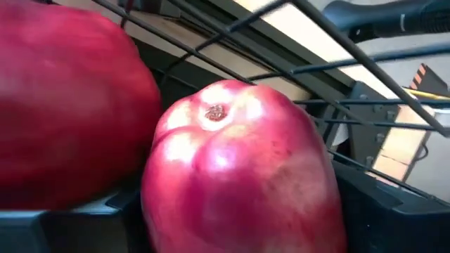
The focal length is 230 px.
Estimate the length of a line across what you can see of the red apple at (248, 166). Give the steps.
Physical size ≈ 5.7 cm
Edges: (146, 166), (332, 166)
Size in the image = 332 - 146 = 186 px
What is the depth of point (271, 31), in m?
0.128
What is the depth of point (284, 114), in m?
0.067
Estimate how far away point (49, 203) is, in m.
0.072
